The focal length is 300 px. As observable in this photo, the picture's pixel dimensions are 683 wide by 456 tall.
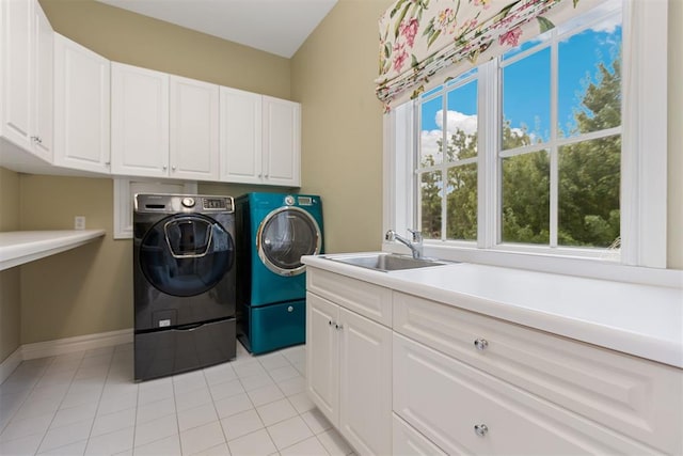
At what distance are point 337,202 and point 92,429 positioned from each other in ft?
6.63

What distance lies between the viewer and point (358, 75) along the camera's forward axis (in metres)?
2.21

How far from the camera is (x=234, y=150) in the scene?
2730mm

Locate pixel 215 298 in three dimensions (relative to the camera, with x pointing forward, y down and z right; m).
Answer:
(2.21, 0.53, -0.94)

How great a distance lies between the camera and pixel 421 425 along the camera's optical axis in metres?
0.96

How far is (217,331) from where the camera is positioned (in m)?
2.21

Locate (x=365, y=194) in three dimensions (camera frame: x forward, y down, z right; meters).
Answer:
(2.16, -0.24, 0.18)

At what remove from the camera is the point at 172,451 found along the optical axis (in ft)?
4.55

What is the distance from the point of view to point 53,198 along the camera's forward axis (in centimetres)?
236

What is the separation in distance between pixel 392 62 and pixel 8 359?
3.24 m

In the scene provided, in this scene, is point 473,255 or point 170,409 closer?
point 473,255

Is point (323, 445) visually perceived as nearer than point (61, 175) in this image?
Yes

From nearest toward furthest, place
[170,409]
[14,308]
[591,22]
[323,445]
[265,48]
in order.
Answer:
[591,22] < [323,445] < [170,409] < [14,308] < [265,48]

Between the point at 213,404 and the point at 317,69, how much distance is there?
2.78 metres

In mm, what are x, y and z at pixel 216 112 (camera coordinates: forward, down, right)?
(2641, -1028, -1118)

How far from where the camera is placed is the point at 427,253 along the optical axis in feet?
5.54

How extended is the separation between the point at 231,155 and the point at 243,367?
5.92 ft

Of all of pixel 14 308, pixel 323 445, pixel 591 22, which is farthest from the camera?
pixel 14 308

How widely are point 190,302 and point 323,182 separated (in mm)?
1434

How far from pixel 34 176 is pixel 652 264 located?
3653mm

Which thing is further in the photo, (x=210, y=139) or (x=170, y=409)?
(x=210, y=139)

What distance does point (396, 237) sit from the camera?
63.4 inches

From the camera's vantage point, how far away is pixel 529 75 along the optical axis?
136 centimetres
